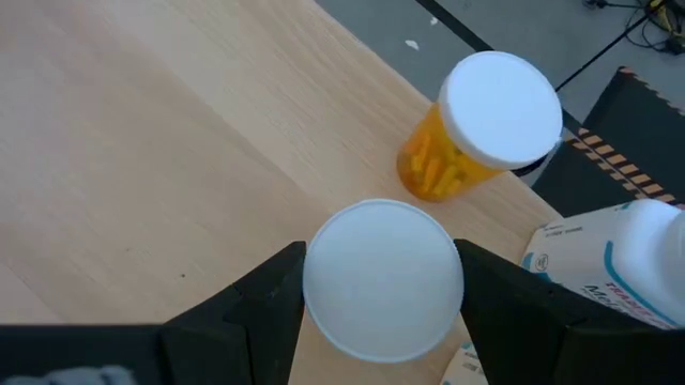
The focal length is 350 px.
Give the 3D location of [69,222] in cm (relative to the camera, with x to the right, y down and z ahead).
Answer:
(-11.8, 1.2, 14.8)

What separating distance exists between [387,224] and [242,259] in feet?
0.274

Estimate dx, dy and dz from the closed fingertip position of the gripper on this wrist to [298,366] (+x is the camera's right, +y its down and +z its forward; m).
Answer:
(-0.030, 0.055, 0.039)

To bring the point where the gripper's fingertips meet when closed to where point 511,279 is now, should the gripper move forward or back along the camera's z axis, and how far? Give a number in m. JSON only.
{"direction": "back", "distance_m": 0.033}

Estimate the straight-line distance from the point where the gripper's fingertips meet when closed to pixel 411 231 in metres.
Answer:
0.016

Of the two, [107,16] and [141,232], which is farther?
[107,16]

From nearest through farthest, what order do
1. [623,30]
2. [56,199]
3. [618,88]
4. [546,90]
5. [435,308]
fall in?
[435,308] < [546,90] < [56,199] < [618,88] < [623,30]

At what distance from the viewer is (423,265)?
9.6cm

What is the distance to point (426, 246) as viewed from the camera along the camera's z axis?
0.321ft

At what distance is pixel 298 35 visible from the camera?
19.2 centimetres

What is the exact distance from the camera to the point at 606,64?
1.584 m

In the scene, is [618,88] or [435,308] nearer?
[435,308]

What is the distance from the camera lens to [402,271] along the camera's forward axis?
0.096 metres

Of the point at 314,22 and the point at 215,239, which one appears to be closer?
the point at 215,239

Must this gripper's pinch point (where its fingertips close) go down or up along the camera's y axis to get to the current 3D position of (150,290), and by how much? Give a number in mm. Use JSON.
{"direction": "down", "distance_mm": 22}

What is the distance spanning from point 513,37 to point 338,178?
170.4 centimetres

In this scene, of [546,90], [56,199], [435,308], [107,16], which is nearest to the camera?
[435,308]

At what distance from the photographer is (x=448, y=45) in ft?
4.806

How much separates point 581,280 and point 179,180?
0.179 m

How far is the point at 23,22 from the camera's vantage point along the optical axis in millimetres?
167

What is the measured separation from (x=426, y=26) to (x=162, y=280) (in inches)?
62.42

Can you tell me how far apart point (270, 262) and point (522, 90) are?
0.107 meters

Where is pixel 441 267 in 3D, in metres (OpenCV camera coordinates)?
(0.027, 0.020, 0.096)

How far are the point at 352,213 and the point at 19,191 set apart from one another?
0.150 m

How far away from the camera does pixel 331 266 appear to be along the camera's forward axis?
97 mm

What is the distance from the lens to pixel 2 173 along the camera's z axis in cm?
14.9

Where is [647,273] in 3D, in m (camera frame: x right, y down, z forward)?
(0.105, 0.027, 0.119)
